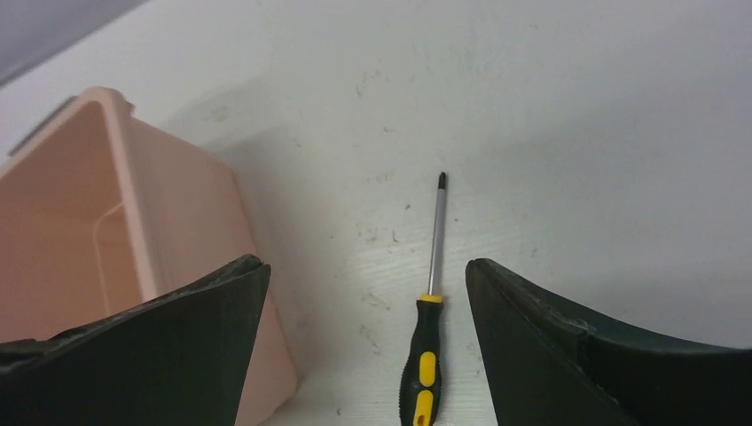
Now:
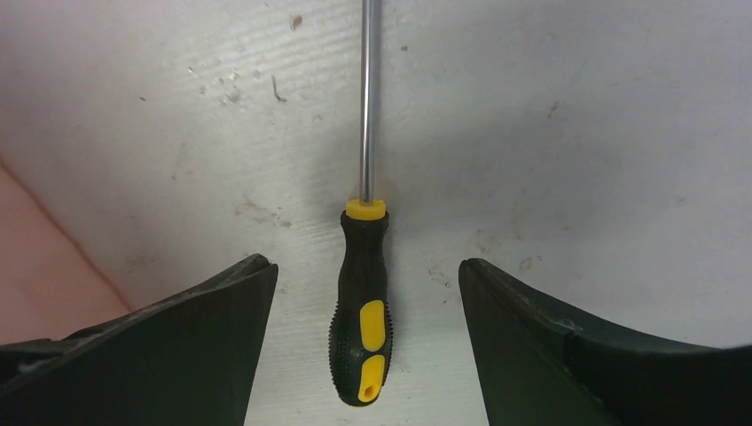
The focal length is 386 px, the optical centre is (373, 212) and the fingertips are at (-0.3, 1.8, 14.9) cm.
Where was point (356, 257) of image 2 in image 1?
[422, 323]
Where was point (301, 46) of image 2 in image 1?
[408, 217]
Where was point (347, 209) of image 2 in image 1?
[421, 297]
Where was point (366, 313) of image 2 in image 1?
[424, 359]
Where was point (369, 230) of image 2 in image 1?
[431, 307]
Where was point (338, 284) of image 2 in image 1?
[410, 345]
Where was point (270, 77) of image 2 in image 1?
[391, 230]
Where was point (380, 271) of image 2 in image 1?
[436, 335]
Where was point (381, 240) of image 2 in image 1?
[438, 318]
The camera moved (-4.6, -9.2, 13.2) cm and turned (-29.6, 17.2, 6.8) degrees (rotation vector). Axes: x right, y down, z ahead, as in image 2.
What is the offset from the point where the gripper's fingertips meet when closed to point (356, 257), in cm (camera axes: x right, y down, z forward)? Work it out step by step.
Match in image 1: (422, 323)
Lens distortion: small
Without the rotation = (422, 323) rotated by (29.6, -17.2, -6.8) degrees = (303, 118)
Disparity in y = 118 − 257 = -139 px
Pixels from centre = 118 − 212 = -94 px
Depth = (focal length × move down − pixels from centre × move ahead) / disparity = (386 × (-9.2) − (-94) × 13.2) / (-139) = (-3551.2 − (-1240.8)) / (-139) = -2310.4 / (-139) = 16.6 cm
Right of the camera = (x − centre x) × depth / focal length = (356 − 373) × 16.6 / 386 = -0.7 cm
Down from the camera = (y − centre y) × depth / focal length = (257 − 212) × 16.6 / 386 = 1.9 cm
From the fingertips = (right, down, depth) − fingertips = (-0.7, 1.9, 16.6) − (-0.3, 1.8, 14.9) = (-0.4, 0.1, 1.7) cm
Would closing now pinch that exact spot? maybe
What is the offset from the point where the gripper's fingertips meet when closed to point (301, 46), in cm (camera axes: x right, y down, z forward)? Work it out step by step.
Match in image 1: (408, 217)
Lens distortion: small
Without the rotation = (408, 217) rotated by (29.6, -17.2, -6.8) degrees = (272, -2)
Disparity in y = -2 − 46 = -48 px
Pixels from centre = -2 − 212 = -214 px
Depth = (focal length × move down − pixels from centre × move ahead) / disparity = (386 × (-9.2) − (-214) × 13.2) / (-48) = (-3551.2 − (-2824.8)) / (-48) = -726.4 / (-48) = 15.1 cm
Right of the camera = (x − centre x) × depth / focal length = (301 − 373) × 15.1 / 386 = -2.8 cm
Down from the camera = (y − centre y) × depth / focal length = (46 − 212) × 15.1 / 386 = -6.5 cm
From the fingertips = (right, down, depth) − fingertips = (-2.8, -6.5, 15.1) − (-0.3, 1.8, 14.9) = (-2.5, -8.3, 0.2) cm
Would closing now pinch that exact spot? no
